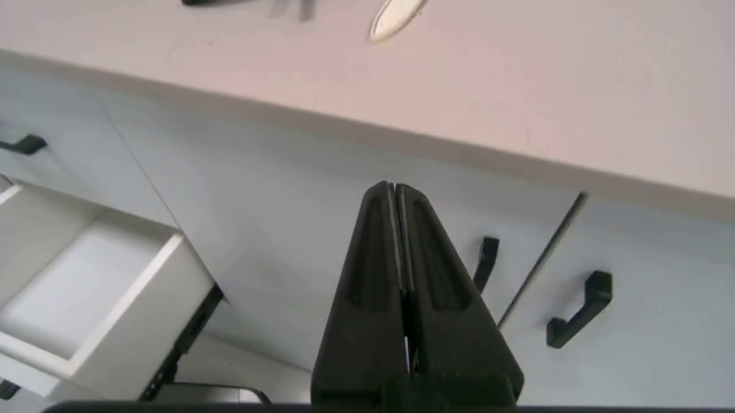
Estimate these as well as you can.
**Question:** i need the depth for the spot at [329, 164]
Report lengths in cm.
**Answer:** ~26.5 cm

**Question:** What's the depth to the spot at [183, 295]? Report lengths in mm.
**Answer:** ~551 mm

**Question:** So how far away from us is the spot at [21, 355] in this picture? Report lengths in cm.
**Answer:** ~41.7 cm

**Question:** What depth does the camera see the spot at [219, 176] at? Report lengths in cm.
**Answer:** ~32.8 cm

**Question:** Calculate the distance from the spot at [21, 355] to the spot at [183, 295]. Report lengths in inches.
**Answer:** ~7.2 in

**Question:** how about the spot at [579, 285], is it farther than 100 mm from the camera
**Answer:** Yes

